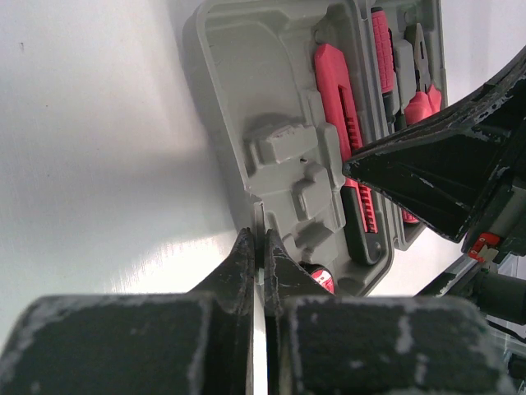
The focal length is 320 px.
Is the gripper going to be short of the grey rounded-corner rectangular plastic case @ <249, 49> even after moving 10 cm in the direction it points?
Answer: no
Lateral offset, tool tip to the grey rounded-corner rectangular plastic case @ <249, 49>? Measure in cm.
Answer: left by 0.6 cm
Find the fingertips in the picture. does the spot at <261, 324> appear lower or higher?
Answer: lower
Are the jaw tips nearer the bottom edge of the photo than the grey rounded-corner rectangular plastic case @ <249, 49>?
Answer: yes
